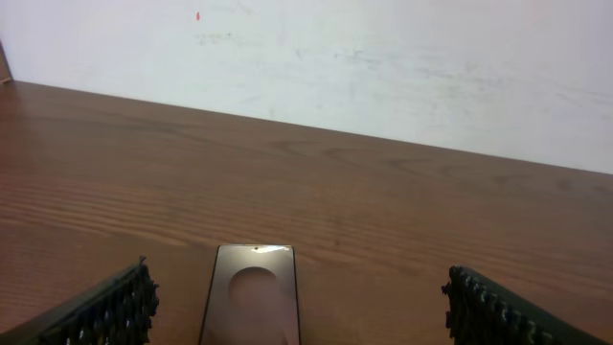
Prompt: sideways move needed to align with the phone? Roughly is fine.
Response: 46 mm to the left.

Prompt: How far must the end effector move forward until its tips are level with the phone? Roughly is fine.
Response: Looks like 107 mm.

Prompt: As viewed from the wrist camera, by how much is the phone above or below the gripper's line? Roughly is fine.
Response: Around 148 mm down, I think.

